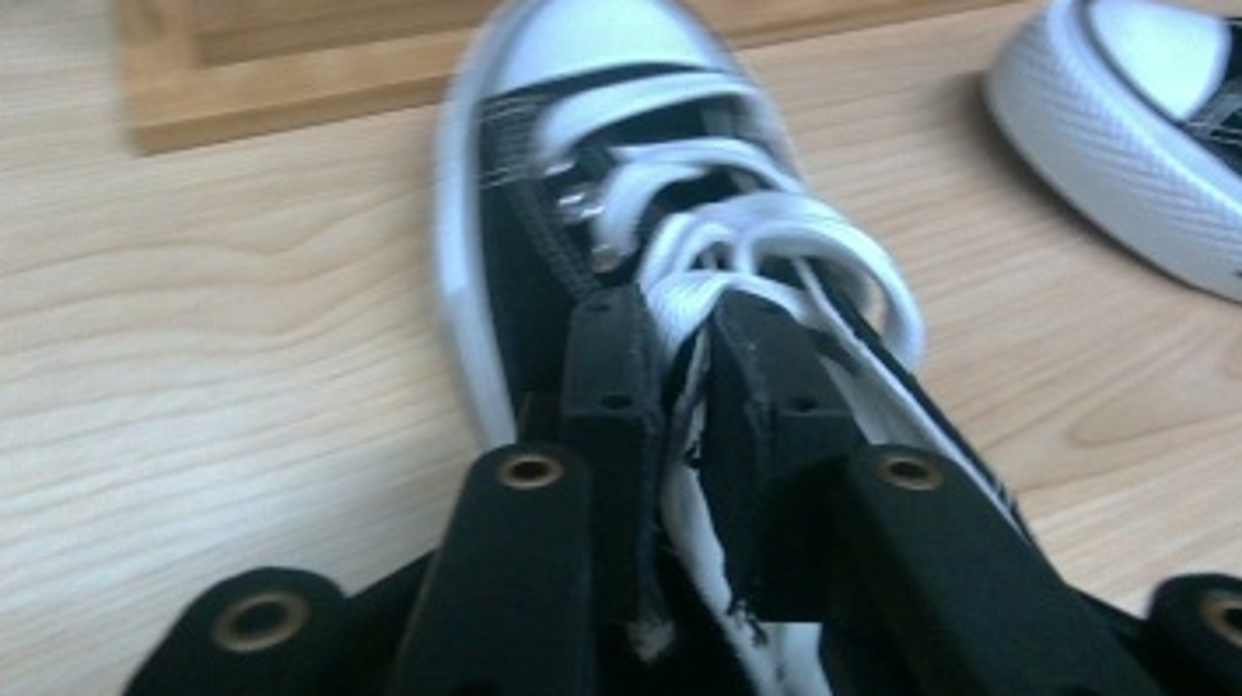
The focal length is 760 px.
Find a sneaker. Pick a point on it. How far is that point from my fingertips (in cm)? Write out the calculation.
Where the fingertips would meet: pixel (674, 372), depth ≈ 11.2 cm
Sneaker: pixel (1163, 106), depth ≈ 20.2 cm
Ahead = object depth - fingertip depth = 20.2 - 11.2 = 9.0 cm
Right of the fingertips ≈ 14.1 cm
Down from the fingertips ≈ -6.6 cm
Distance = √(ahead² + right² + down²) = √(9.0² + 14.1² + (-6.6)²) = 18.0 cm
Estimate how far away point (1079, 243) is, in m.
0.23
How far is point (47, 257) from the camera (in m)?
0.19
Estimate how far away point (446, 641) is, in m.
0.05
